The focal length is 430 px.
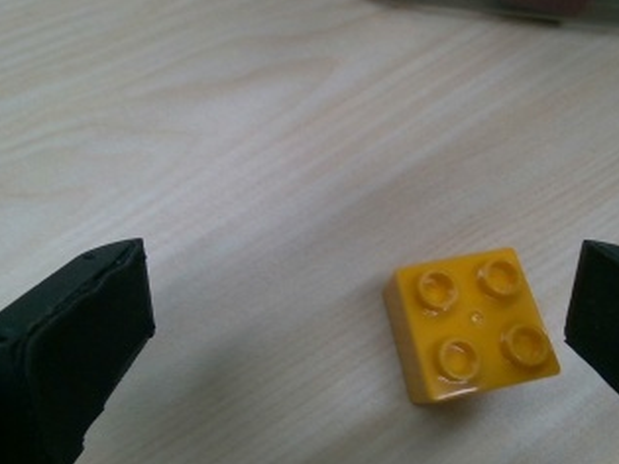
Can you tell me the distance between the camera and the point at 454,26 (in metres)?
0.162

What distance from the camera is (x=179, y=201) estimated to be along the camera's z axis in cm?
13.2

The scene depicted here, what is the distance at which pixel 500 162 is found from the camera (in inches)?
5.48

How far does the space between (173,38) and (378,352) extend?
0.132 meters

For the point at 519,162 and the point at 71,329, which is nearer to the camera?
the point at 71,329

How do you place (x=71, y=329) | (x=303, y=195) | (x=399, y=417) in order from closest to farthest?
(x=71, y=329) → (x=399, y=417) → (x=303, y=195)

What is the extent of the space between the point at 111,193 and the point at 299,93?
7.0cm

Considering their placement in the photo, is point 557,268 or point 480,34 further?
point 480,34

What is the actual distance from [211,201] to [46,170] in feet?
0.177

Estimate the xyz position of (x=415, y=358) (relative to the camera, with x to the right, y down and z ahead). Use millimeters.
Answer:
(26, 31, 102)

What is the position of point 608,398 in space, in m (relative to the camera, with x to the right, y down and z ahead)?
(0.080, 0.044, 0.111)

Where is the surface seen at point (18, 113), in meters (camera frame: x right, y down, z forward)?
(-0.097, -0.040, 0.144)

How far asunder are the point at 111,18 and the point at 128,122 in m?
0.050

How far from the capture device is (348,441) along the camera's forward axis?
0.350 feet

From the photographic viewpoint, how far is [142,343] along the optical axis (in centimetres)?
8.6

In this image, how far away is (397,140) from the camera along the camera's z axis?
0.142m

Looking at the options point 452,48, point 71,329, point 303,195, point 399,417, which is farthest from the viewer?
point 452,48

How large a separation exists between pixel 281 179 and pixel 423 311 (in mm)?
60

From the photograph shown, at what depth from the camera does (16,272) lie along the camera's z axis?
123 mm

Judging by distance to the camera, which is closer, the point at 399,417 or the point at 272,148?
the point at 399,417

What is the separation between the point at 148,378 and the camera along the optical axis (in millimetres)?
112

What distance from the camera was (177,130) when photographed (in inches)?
5.60

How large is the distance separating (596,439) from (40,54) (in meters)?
0.212
